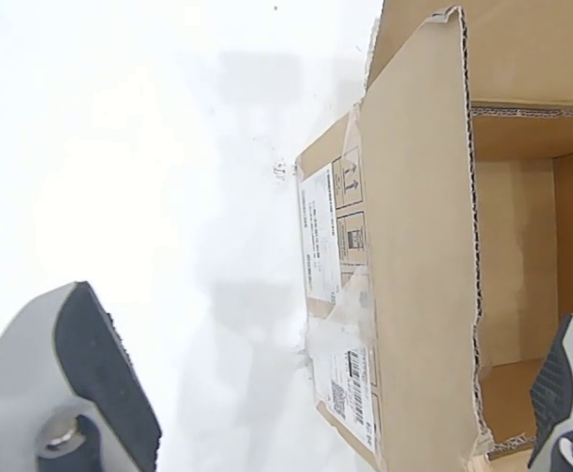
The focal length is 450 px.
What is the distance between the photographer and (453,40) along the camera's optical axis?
0.474 feet

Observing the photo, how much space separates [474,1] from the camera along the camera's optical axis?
247mm

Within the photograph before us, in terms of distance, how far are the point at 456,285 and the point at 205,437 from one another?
0.310m

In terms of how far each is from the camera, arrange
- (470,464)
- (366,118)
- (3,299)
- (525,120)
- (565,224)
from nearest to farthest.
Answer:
(470,464), (366,118), (525,120), (3,299), (565,224)

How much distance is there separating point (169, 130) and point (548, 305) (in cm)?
43.8

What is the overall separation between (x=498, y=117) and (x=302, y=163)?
158mm

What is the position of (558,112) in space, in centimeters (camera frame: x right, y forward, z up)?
(18.8, 30.4, 8.7)

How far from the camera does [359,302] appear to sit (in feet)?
0.900

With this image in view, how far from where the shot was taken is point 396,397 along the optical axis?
0.226m

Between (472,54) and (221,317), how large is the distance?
10.85 inches

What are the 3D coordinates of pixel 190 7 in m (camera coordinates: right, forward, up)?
(-0.079, 0.406, 0.190)

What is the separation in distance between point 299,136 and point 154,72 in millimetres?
130

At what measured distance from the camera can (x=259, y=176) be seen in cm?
41.2

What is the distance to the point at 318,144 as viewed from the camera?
0.344 meters

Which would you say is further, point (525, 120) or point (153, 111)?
point (153, 111)

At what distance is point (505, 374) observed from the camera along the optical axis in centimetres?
44.1

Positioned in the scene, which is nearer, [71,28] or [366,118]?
[366,118]

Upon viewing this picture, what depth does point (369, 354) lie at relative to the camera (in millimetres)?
265

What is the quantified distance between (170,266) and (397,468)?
0.811 feet

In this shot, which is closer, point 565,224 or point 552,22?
point 552,22

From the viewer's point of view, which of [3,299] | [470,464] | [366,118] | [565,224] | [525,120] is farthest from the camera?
[565,224]

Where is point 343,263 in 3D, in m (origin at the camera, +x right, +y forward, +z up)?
(0.038, 0.302, -0.018)

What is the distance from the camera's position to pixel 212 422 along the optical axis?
38.9cm
